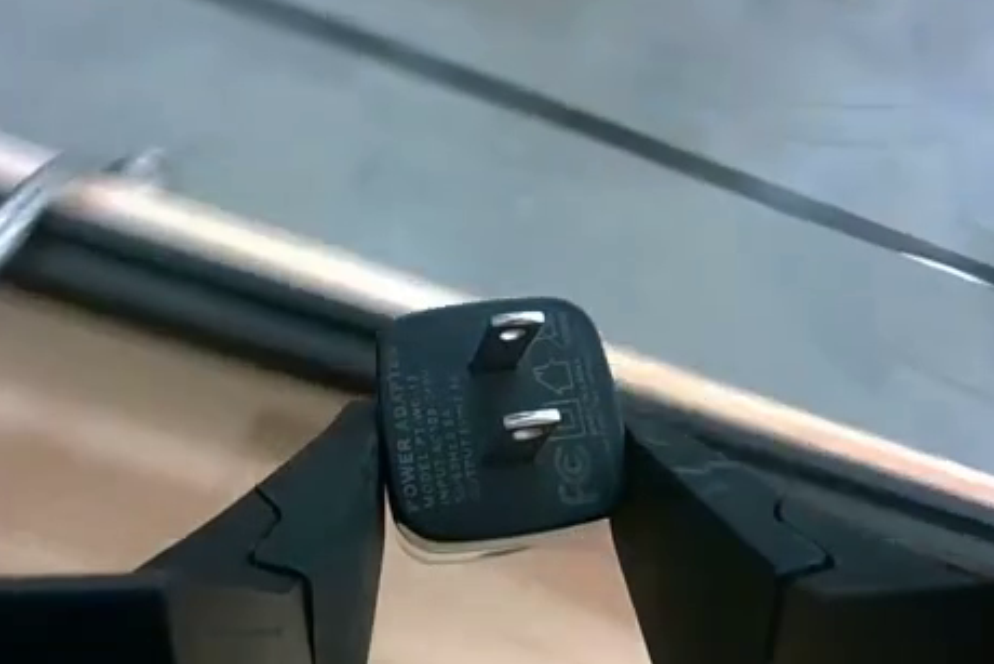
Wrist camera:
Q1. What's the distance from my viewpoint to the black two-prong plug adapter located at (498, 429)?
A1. ~90 mm

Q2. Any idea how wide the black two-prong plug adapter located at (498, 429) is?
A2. ~31 mm

